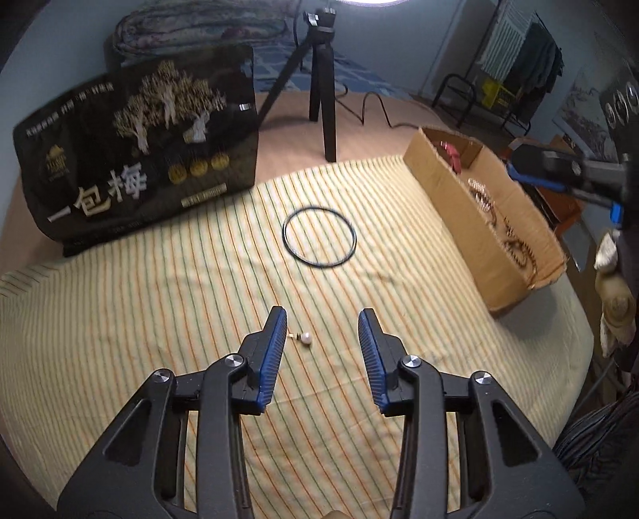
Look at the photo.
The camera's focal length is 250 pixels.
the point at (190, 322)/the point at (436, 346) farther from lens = the point at (436, 346)
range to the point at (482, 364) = 18 cm
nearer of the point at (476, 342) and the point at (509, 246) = the point at (476, 342)
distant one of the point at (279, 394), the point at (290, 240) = the point at (290, 240)
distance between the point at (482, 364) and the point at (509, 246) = 19 cm
